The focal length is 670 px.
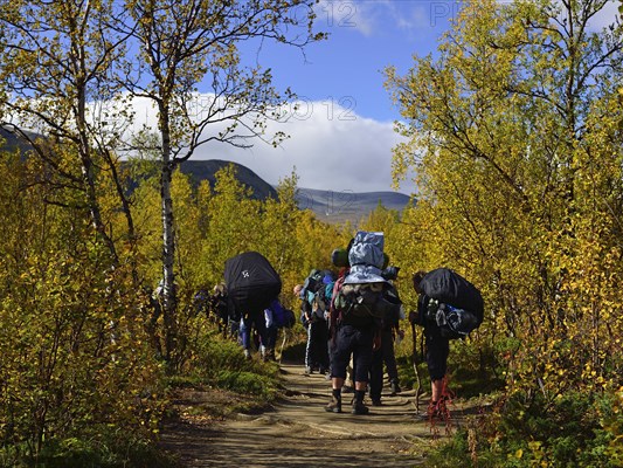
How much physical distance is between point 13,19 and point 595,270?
875 centimetres

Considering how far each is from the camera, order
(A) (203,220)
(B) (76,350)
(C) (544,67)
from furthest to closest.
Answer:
(A) (203,220) > (C) (544,67) > (B) (76,350)

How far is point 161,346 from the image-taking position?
36.7 feet

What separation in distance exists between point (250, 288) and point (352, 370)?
10.1ft

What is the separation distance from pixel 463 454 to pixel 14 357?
4001 millimetres

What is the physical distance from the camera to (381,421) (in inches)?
346

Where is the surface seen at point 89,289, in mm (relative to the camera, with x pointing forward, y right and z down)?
(5475, -1828, 457)

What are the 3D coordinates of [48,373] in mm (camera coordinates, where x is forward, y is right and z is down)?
(5397, -2133, 1133)

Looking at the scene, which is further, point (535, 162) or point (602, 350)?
point (535, 162)

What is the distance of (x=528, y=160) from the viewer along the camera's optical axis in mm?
12840

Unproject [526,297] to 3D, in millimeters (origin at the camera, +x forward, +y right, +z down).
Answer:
(9018, 2913, 863)

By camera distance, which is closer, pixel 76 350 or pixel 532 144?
pixel 76 350

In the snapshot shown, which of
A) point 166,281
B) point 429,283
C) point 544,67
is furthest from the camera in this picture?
point 544,67

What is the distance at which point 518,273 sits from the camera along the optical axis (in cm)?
944

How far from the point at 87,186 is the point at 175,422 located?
402 cm

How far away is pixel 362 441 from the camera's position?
752 cm

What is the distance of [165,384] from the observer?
9037mm

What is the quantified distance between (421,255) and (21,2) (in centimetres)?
1629

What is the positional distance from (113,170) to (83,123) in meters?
0.99

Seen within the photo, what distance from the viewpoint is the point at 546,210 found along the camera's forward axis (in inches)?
417

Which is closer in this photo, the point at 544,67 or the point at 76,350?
the point at 76,350

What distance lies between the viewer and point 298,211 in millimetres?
36406

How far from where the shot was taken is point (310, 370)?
15789 millimetres
